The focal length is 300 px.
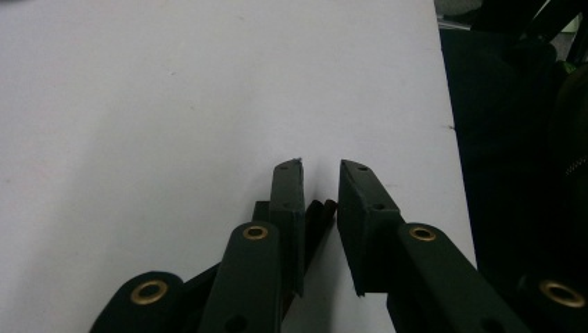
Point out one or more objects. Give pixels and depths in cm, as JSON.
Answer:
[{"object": "brown chopsticks", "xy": [319, 211], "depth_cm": 10.1}]

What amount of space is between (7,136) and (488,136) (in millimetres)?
272

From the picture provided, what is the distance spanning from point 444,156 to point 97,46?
166 mm

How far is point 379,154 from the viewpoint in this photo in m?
0.128

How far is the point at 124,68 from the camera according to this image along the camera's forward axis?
13.6cm

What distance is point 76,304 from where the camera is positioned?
0.094m

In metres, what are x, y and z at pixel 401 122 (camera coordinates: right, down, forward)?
(0.049, -0.020, 0.137)

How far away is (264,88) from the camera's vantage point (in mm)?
138

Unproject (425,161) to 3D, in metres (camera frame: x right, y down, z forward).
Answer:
(0.056, -0.002, 0.129)

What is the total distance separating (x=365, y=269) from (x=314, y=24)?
5.27 inches

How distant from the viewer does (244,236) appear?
0.063 metres

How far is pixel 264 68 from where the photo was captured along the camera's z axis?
0.144m

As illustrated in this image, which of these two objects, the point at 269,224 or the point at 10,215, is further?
the point at 10,215

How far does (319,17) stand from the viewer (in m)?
0.163

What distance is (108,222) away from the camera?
105 mm

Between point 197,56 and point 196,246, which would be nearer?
point 196,246

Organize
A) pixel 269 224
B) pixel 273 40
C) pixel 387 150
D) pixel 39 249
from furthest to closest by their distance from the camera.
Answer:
1. pixel 273 40
2. pixel 387 150
3. pixel 39 249
4. pixel 269 224

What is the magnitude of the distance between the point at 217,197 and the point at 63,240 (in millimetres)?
53
